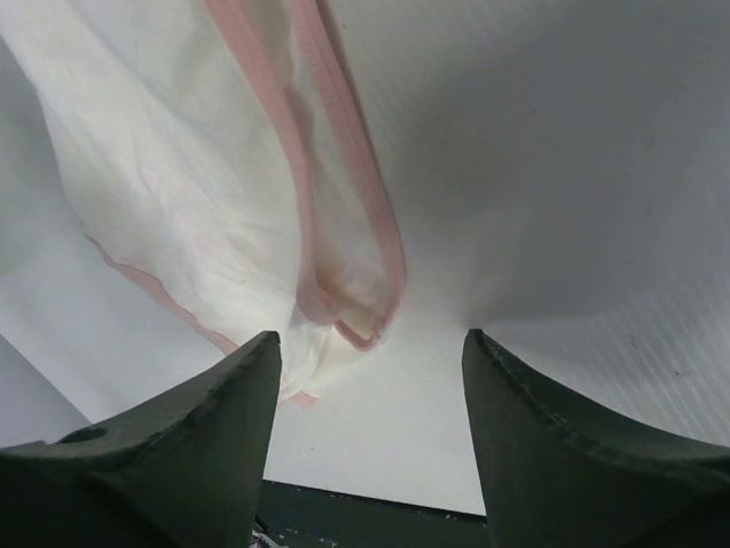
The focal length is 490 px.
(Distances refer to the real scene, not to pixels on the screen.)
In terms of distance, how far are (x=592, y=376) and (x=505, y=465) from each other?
0.06m

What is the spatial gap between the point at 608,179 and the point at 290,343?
0.14m

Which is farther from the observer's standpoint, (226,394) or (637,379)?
(637,379)

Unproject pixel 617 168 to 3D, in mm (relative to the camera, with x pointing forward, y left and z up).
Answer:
(102, -53, 22)

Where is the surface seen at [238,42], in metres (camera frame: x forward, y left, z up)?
(0.133, 0.034, 0.062)

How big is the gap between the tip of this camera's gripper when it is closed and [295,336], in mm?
56

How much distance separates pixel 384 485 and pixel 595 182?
0.709ft

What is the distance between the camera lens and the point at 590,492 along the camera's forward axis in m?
0.06

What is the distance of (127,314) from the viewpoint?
333 millimetres

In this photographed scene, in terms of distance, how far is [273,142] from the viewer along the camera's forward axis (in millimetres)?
151

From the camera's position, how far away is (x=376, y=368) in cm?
20.0

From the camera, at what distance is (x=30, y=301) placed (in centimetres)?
47.2

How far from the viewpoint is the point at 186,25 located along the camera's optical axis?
0.464 feet

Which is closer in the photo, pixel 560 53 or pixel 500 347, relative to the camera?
pixel 560 53

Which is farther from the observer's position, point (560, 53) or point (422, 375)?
point (422, 375)

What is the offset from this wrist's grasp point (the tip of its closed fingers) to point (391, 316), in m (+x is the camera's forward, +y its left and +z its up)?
(0.021, -0.008, 0.002)

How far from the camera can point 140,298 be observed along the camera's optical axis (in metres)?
0.30

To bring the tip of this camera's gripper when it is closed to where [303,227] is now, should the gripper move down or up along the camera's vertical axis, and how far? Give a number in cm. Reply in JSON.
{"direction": "up", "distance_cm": 3.2}

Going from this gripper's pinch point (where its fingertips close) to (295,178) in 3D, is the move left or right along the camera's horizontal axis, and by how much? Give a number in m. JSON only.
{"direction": "left", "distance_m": 0.022}

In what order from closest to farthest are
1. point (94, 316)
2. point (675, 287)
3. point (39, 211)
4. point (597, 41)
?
point (597, 41) < point (675, 287) < point (39, 211) < point (94, 316)

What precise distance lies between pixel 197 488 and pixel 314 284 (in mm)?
104

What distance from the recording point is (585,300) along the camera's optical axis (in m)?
0.13

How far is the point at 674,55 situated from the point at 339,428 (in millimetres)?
218

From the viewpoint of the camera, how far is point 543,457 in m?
0.08

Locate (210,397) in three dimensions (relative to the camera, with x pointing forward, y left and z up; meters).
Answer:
(0.091, 0.029, -0.023)

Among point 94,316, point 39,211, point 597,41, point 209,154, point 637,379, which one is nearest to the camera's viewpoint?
point 597,41

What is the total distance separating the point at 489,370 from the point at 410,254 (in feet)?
0.16
